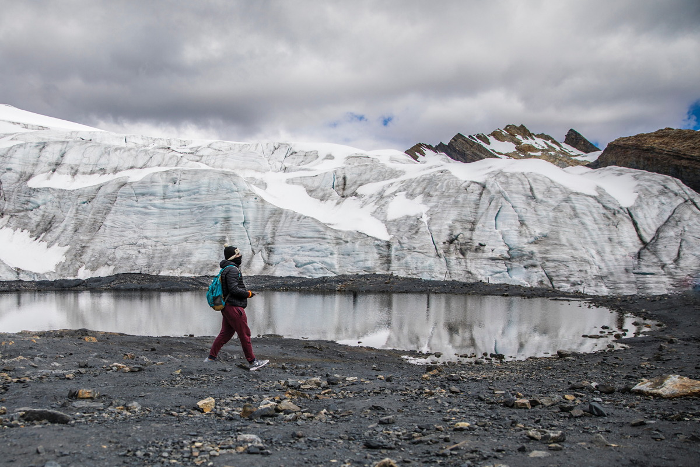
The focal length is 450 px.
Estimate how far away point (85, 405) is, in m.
4.320
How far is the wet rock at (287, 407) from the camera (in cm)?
463.5
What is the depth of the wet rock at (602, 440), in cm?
357.0
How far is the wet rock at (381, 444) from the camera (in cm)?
351.6
